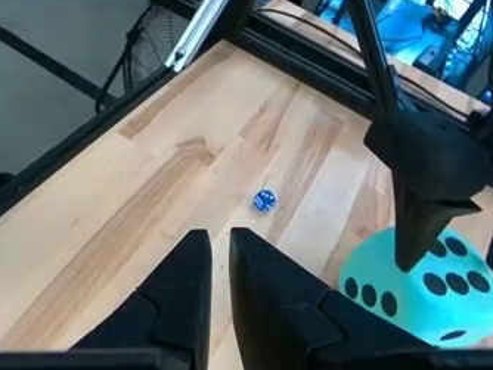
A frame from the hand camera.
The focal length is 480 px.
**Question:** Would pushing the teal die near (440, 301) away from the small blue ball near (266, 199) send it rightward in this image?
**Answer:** Yes.

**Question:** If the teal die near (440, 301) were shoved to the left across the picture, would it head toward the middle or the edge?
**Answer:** The middle.

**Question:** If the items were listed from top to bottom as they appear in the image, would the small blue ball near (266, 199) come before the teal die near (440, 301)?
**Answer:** Yes.

